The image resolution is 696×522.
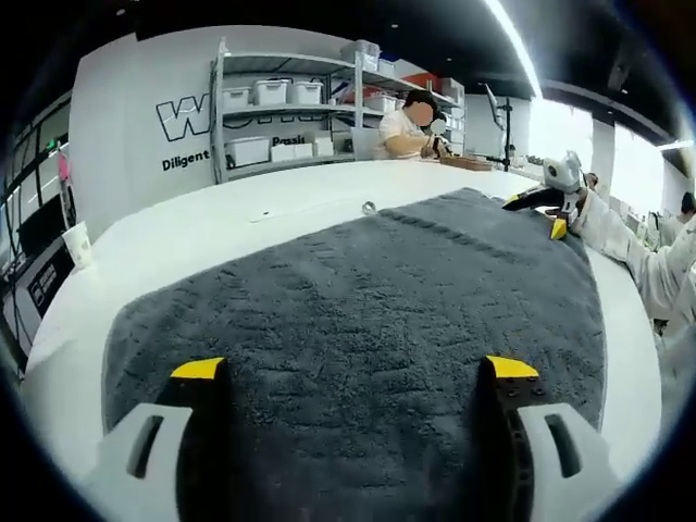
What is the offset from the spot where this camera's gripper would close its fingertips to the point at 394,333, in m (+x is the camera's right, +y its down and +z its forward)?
(0.028, -0.006, 0.011)

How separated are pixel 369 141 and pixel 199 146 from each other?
173.9 centimetres

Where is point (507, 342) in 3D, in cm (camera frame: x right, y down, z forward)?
(10.2, 5.3, 12.0)

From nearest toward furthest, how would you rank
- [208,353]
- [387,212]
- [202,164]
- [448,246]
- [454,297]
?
[208,353] → [454,297] → [448,246] → [387,212] → [202,164]

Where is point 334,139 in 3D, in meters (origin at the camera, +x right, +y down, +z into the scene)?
(-0.235, -1.565, 2.672)

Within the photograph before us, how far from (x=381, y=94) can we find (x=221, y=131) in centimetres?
262.6

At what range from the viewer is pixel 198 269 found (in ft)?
0.67

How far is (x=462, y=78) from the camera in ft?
11.44

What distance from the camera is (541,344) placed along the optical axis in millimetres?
112

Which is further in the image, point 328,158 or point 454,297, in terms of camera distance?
point 328,158

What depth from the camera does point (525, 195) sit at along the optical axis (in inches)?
14.61

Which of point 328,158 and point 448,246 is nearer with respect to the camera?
point 448,246

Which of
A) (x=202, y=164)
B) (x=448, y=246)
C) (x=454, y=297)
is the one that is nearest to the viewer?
(x=454, y=297)

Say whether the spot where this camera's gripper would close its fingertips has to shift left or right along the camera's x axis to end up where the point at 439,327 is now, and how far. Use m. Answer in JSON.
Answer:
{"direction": "right", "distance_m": 0.059}

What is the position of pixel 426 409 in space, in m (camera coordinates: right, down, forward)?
(0.035, 0.071, 0.089)

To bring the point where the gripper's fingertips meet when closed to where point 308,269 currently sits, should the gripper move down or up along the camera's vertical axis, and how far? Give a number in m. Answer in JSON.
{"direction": "up", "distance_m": 0.044}

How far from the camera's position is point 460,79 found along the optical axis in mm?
3565

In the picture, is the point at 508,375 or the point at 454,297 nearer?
the point at 508,375

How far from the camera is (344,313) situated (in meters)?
0.15

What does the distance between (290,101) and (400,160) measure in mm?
1398

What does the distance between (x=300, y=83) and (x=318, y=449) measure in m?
2.41

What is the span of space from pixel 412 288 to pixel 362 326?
57mm

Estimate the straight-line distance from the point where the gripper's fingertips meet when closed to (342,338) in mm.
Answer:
10

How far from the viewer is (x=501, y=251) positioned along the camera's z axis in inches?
9.04

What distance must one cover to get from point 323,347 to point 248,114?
2.44 m

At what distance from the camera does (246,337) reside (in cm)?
12.9

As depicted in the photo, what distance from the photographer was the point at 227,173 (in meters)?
1.71
